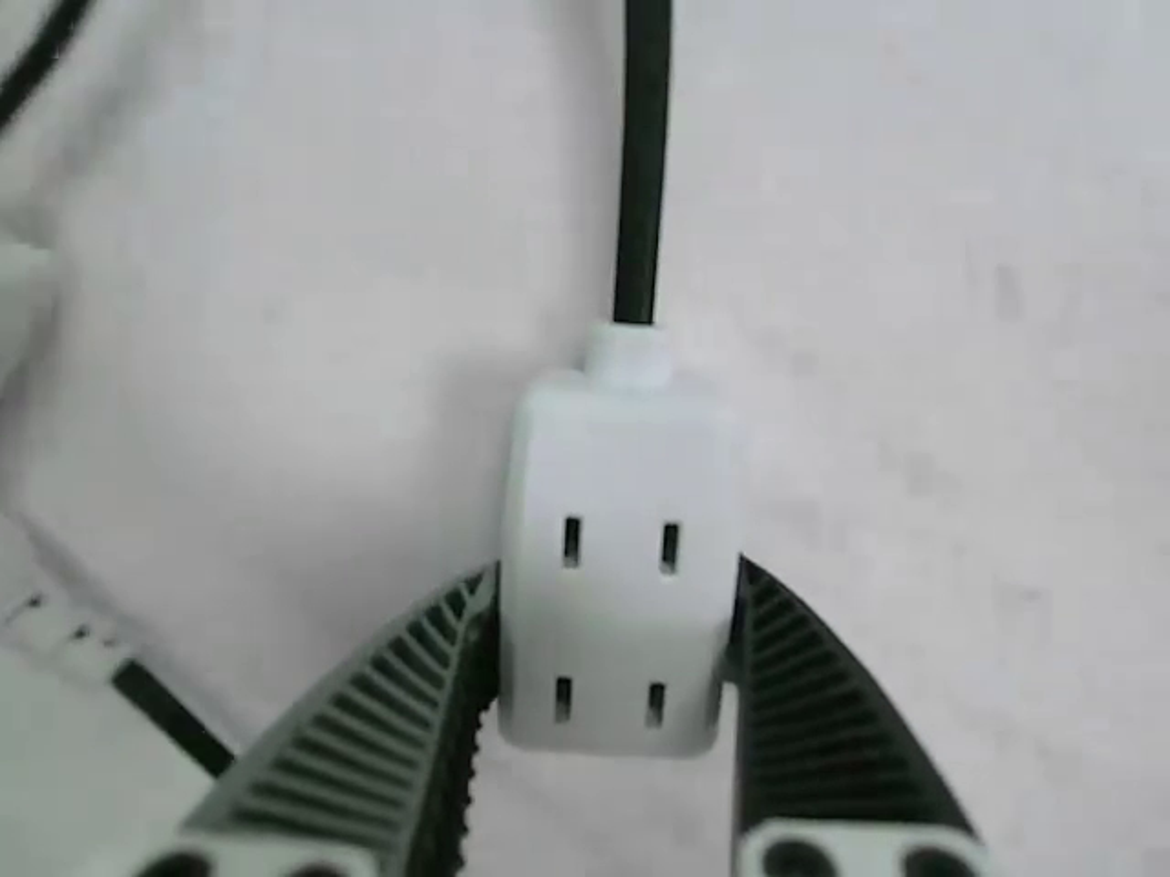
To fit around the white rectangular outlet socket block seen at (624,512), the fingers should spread 3.0cm.
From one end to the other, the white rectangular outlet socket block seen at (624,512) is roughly 5.5cm.
